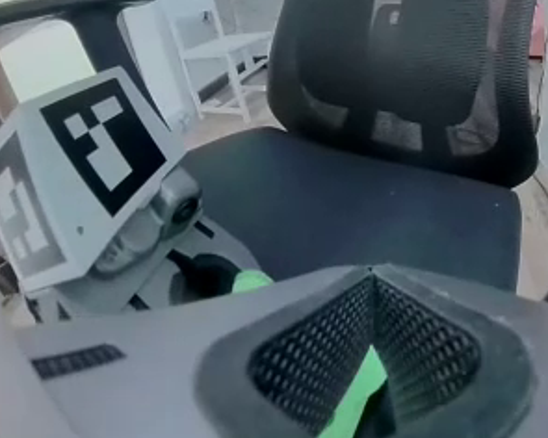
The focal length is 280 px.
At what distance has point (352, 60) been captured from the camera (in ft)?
1.28

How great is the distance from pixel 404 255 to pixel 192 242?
7.20 inches

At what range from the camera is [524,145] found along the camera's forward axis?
0.25 m

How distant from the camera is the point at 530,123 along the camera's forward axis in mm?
225

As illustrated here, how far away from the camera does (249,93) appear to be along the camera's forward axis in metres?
1.92

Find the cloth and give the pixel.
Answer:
[346,407]

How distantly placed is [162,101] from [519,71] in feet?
6.47

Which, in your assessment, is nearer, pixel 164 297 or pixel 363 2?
pixel 164 297

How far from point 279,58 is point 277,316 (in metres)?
0.53

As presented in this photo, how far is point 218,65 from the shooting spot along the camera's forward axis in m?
2.15

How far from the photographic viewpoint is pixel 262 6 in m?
1.74

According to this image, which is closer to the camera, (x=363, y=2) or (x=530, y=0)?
(x=530, y=0)

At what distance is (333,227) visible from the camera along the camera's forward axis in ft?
1.03

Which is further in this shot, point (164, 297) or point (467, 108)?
point (467, 108)

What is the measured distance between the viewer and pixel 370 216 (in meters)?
0.31

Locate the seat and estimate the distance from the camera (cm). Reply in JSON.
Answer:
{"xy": [374, 203], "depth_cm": 32.6}

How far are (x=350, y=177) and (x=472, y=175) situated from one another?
7.55 inches

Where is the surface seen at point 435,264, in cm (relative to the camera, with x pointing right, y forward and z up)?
(13.9, 22.9, -4.8)

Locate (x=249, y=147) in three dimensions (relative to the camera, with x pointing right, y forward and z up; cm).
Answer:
(-4.5, 49.1, 12.1)
